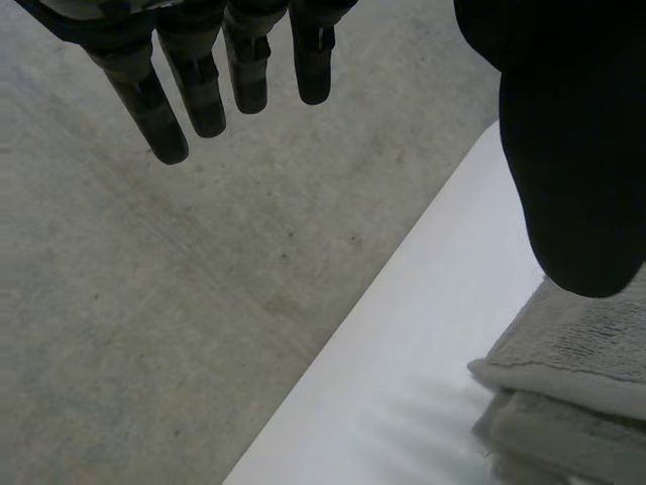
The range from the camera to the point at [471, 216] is 56.5 centimetres.
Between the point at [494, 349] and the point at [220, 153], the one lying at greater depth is the point at [220, 153].
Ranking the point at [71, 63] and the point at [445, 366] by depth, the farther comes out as the point at [71, 63].
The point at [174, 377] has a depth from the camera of 58.2 centimetres.
